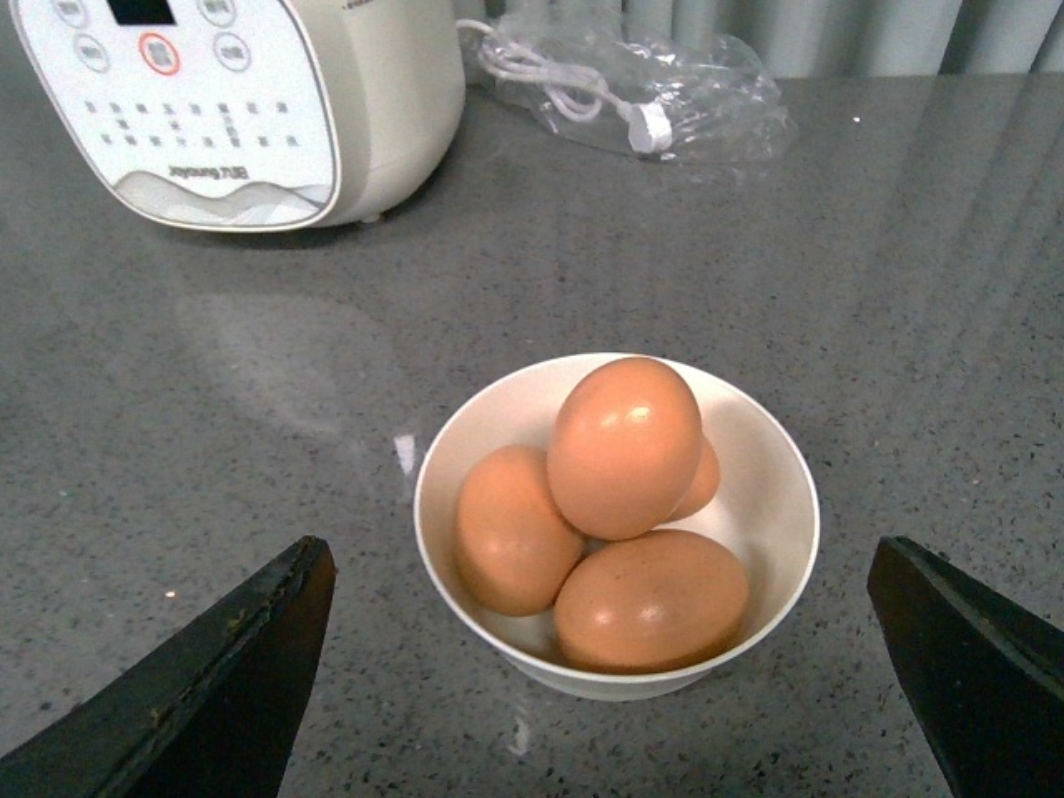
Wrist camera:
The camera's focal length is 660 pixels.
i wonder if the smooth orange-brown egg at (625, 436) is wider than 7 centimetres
No
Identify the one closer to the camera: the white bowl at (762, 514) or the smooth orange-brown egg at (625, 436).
smooth orange-brown egg
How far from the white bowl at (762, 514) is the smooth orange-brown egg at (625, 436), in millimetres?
73
